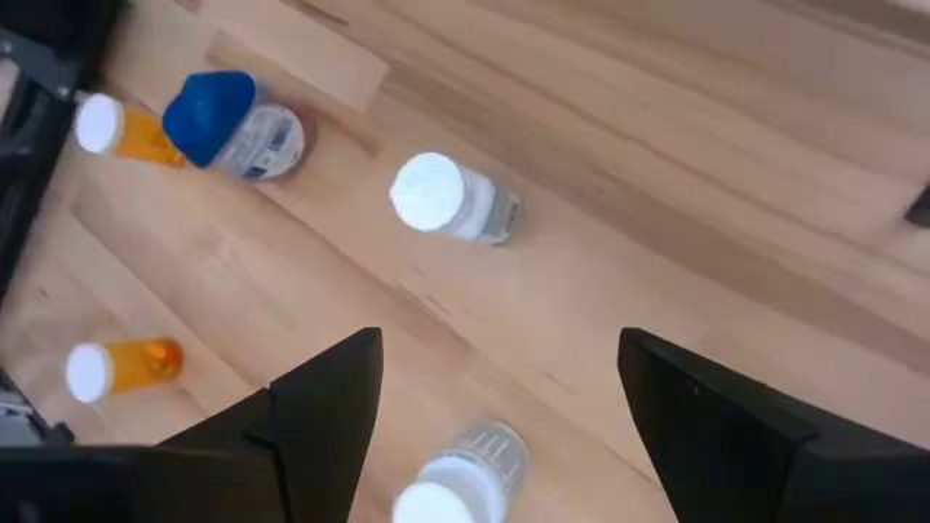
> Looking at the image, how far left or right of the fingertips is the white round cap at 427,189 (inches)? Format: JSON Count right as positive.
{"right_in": -1.1}
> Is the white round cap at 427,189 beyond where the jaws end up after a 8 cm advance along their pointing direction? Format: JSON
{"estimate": true}
